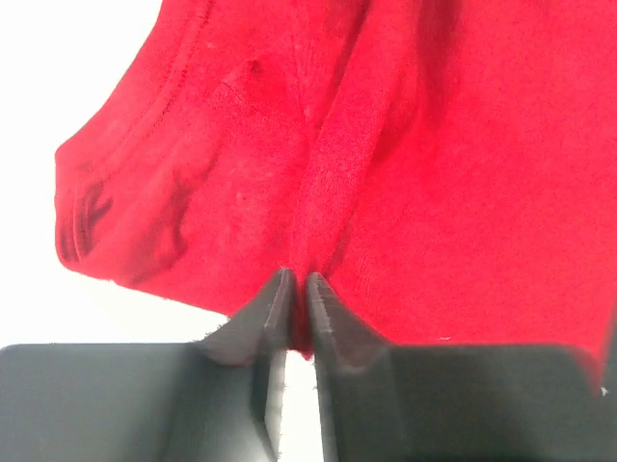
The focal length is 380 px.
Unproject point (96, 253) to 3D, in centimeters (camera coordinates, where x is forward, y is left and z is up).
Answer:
(18.4, 10.0, -0.9)

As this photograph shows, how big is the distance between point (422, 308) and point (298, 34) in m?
0.147

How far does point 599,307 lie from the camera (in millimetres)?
178

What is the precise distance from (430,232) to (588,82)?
0.100 meters

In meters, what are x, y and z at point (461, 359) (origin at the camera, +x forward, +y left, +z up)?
(0.033, -0.014, -0.011)

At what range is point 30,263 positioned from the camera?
0.602 ft

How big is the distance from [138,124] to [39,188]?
5.8 centimetres

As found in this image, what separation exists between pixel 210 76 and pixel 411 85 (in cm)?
9.8

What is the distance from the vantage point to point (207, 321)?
7.65 inches

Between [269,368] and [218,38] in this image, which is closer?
[269,368]

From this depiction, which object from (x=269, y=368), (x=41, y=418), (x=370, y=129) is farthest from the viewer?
(x=370, y=129)

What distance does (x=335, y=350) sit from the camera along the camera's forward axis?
7.3cm

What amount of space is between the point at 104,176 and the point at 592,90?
236 mm

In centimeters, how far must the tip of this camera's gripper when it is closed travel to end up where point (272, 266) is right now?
3.7

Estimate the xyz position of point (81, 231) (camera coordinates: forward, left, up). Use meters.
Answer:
(0.185, 0.108, 0.002)

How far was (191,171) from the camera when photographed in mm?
186

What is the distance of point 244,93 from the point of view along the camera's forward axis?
0.611 ft

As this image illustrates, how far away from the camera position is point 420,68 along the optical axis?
182mm

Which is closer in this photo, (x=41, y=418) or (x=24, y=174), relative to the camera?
(x=41, y=418)

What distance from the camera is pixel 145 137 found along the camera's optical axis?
186 millimetres

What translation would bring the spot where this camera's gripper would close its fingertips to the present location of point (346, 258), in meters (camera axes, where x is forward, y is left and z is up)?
(0.031, -0.023, 0.007)

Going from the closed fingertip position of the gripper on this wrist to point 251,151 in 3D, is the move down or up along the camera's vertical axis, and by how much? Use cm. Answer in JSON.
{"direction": "up", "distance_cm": 5.9}

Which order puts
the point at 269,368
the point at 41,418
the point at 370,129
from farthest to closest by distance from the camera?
the point at 370,129 → the point at 269,368 → the point at 41,418

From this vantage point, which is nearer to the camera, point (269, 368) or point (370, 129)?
point (269, 368)

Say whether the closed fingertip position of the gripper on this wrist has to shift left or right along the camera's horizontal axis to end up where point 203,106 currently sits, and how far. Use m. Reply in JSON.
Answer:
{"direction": "left", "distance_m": 0.047}

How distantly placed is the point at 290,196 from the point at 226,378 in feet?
0.477

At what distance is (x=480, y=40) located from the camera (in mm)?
180
